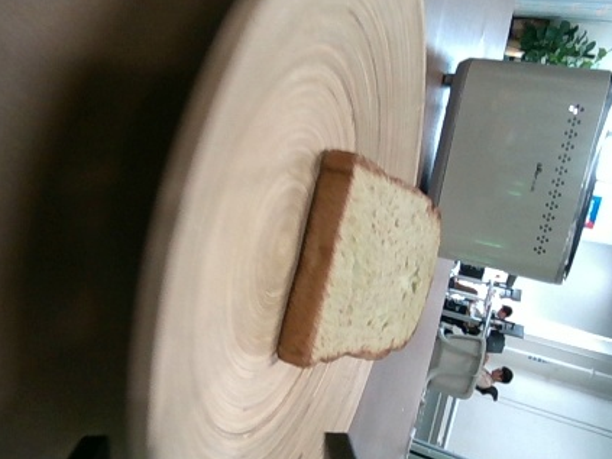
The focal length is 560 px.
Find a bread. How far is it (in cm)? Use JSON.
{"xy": [366, 264], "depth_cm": 30.7}
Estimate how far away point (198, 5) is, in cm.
19.1
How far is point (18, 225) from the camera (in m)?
0.143
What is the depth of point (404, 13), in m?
0.290
